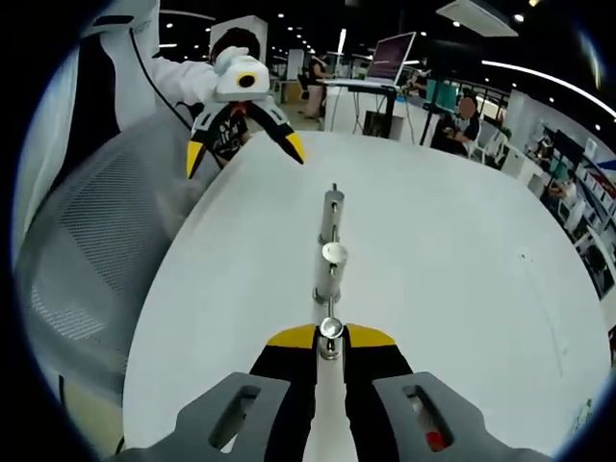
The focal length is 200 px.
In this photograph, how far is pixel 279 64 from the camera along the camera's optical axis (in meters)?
3.68

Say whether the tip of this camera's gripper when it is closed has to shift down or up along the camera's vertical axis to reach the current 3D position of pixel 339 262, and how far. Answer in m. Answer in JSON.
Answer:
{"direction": "up", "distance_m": 0.044}

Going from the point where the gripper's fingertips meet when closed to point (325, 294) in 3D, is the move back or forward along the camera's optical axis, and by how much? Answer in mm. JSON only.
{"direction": "forward", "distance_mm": 46}

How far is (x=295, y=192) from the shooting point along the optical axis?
0.31 meters

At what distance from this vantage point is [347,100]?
1681 mm

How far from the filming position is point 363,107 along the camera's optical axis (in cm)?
171.4

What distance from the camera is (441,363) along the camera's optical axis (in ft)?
0.45

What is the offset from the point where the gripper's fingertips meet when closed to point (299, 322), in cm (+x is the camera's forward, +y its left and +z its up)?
(4.3, 2.2, -1.5)

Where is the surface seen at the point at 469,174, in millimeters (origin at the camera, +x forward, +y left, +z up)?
(469, -441, 182)

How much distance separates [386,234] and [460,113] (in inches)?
77.78

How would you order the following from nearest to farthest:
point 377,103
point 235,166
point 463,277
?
1. point 463,277
2. point 235,166
3. point 377,103

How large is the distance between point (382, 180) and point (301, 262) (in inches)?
9.45

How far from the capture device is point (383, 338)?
3.40 inches

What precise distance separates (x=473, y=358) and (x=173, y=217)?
1.426 feet

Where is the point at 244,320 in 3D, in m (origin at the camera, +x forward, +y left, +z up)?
(0.164, 0.068, -0.076)

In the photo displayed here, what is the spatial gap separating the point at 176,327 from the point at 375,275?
8.32 inches

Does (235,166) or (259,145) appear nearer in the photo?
(235,166)

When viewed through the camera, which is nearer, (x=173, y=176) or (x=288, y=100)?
(x=173, y=176)

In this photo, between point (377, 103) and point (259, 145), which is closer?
point (259, 145)

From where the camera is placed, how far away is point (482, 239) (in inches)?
10.50

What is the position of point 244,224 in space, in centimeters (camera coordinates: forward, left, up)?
(25.3, 9.7, 1.5)

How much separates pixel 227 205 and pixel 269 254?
0.395 feet

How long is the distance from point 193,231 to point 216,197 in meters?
0.08

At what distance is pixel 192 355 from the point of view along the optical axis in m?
0.13

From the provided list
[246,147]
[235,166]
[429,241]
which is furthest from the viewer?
[246,147]

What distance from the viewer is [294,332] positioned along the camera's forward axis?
0.10m

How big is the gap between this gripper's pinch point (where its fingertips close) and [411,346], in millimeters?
92
